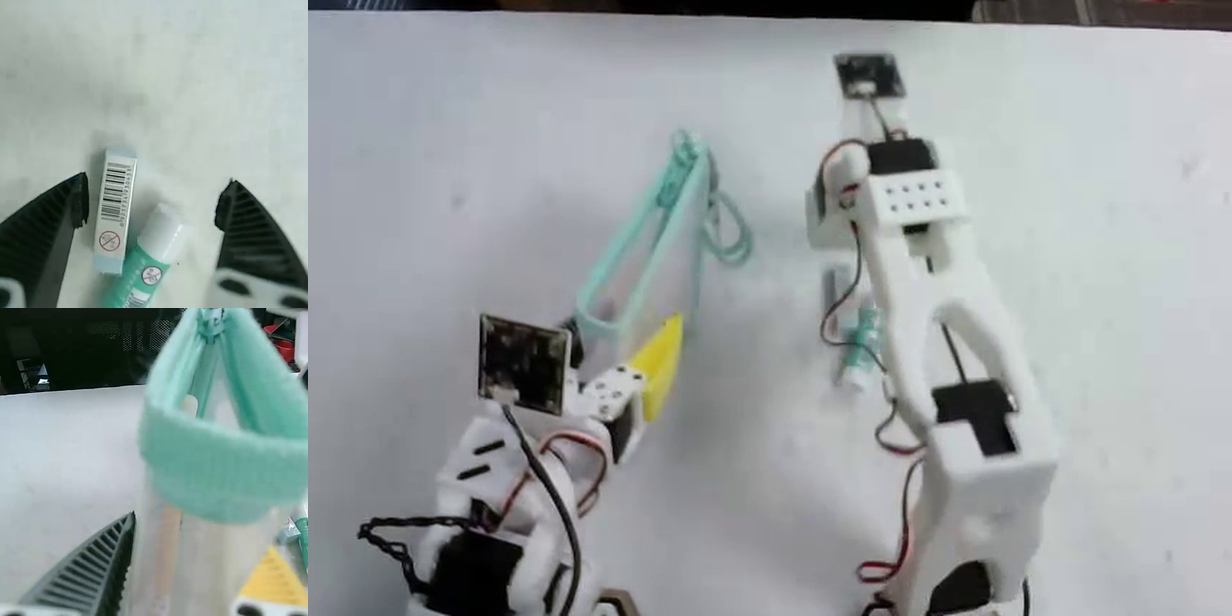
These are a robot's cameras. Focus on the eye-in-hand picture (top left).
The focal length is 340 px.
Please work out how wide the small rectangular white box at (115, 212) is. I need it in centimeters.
about 1.6cm
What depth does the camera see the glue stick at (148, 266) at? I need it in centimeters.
about 16.6cm
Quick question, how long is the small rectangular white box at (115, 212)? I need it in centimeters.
about 6.2cm
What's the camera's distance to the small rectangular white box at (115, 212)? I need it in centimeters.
about 16.8cm
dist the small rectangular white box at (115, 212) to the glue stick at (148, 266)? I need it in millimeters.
about 31mm
